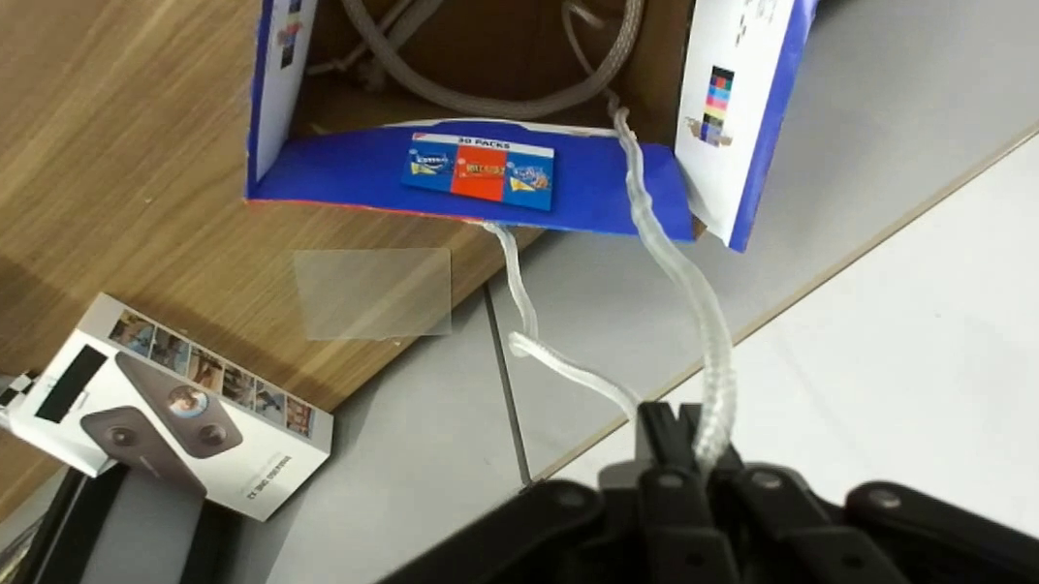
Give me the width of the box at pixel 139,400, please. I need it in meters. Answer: It measures about 0.12 m.
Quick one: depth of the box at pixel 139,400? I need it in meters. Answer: That's 0.59 m.
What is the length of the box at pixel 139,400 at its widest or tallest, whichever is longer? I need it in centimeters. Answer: I'd say 23 cm.
